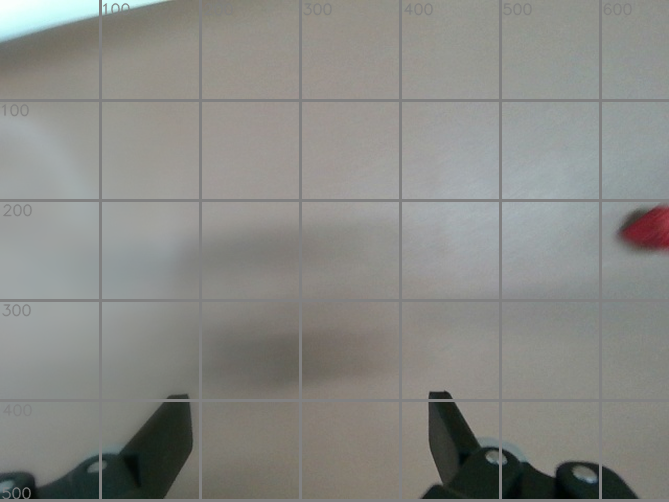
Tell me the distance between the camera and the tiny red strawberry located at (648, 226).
roughly 26.1 cm
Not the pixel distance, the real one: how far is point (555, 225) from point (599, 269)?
roughly 4.3 cm
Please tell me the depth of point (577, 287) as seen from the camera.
roughly 28.3 cm
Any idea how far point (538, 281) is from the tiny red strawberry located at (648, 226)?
roughly 7.5 cm
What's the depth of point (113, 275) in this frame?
roughly 31.5 cm
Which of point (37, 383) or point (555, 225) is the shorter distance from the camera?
point (555, 225)
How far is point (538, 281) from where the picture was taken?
roughly 28.6 cm
